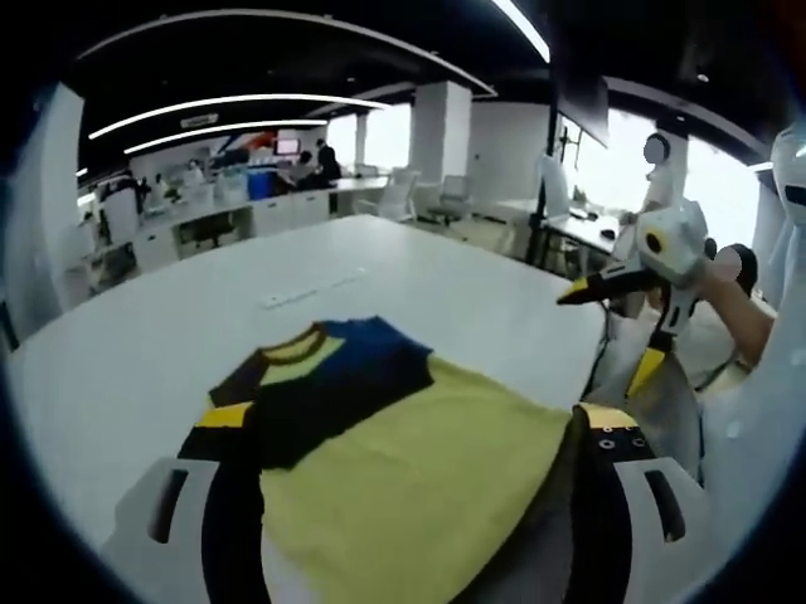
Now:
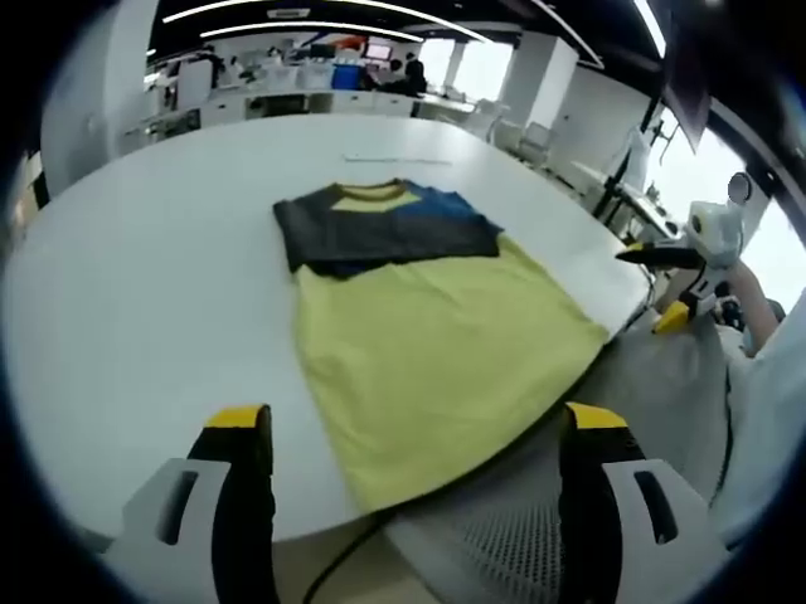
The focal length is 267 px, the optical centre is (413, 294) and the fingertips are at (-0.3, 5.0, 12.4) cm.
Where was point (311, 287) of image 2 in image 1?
[266, 482]
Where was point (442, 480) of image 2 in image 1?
out of view
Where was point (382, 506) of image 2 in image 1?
out of view
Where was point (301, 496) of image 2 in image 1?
out of view
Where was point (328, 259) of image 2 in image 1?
[269, 454]
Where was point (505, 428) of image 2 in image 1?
[475, 560]
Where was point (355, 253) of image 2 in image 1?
[292, 438]
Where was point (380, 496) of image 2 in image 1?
out of view
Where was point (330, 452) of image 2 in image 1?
out of view
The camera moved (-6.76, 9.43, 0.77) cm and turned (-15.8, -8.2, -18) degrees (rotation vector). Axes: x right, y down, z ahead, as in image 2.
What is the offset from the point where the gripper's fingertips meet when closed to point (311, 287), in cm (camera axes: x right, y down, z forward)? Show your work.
Same point in image 1: (266, 482)
Lens distortion: too large to triangulate
Depth ~ 25.3 cm
Right of the camera ~ -10.1 cm
Down from the camera ~ -0.7 cm
From the fingertips = (right, down, depth) - fingertips = (-10.1, -0.7, 25.3) - (-0.3, 5.0, 12.4) = (-9.8, -5.7, 12.9) cm
Would the fingertips close on that exact spot? no
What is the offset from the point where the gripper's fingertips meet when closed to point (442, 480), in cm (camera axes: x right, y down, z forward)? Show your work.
Same point in image 1: out of view, so can't triangulate
Depth ~ 15.9 cm
Right of the camera ~ 2.1 cm
Down from the camera ~ 13.5 cm
From the fingertips = (right, down, depth) - fingertips = (2.1, 13.5, 15.9) - (-0.3, 5.0, 12.4) = (2.4, 8.5, 3.5) cm
Would the fingertips close on that exact spot? no
